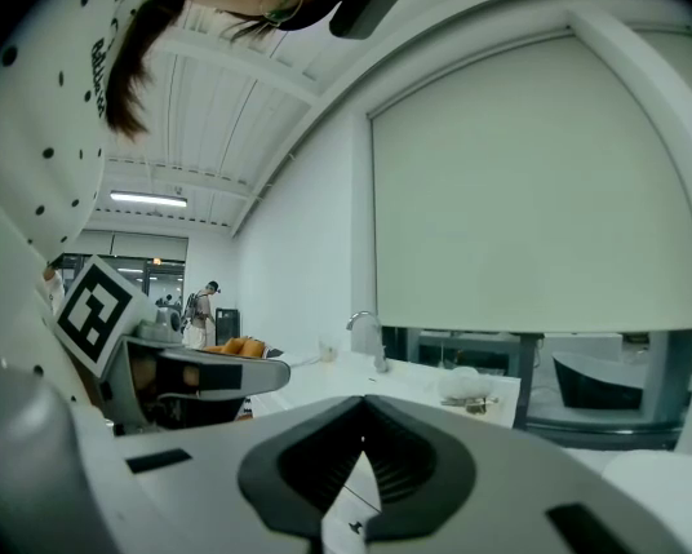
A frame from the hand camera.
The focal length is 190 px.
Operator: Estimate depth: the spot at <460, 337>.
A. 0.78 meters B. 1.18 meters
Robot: B
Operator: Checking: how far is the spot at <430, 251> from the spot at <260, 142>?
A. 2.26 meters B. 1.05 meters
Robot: A
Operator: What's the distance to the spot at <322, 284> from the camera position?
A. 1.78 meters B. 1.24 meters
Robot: B
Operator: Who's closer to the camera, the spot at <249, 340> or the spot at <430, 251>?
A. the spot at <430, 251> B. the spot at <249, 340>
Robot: A
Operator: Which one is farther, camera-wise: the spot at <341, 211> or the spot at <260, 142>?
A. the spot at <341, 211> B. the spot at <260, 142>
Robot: B
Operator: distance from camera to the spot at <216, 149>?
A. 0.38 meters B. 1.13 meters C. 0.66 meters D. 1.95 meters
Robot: D
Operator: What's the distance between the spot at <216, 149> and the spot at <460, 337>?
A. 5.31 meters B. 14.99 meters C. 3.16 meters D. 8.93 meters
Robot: C
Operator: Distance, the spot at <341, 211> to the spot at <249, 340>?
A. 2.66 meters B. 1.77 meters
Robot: B
